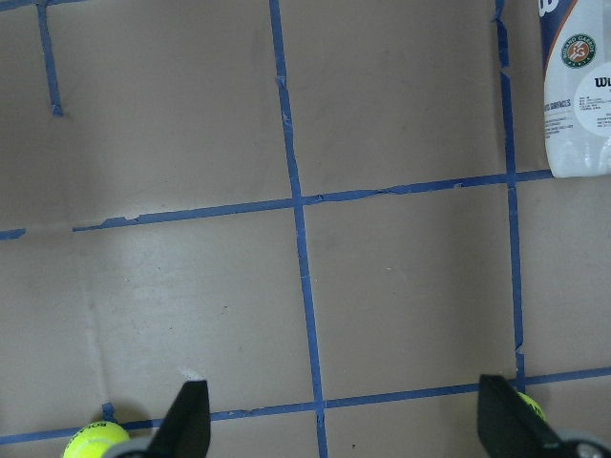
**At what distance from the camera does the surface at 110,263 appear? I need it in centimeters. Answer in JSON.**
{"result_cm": 49.0}

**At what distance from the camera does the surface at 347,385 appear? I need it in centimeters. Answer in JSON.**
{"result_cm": 51.1}

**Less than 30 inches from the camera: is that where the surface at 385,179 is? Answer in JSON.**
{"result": true}

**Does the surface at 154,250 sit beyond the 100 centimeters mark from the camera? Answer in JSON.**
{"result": false}

